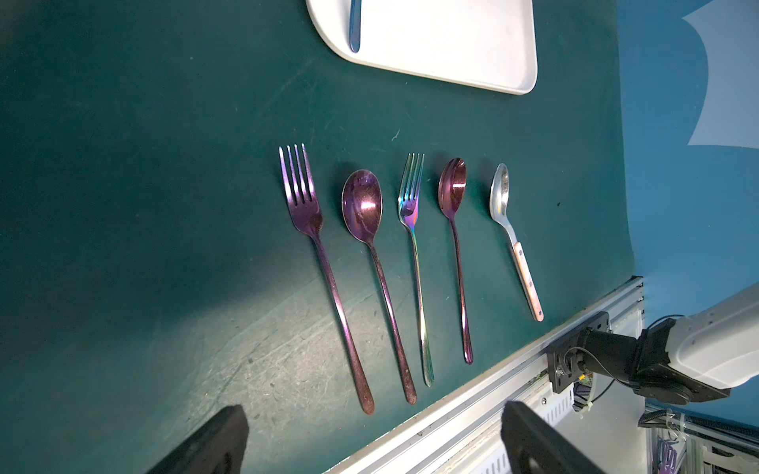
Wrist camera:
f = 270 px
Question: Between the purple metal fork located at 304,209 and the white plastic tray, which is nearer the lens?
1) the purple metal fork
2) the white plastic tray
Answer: 1

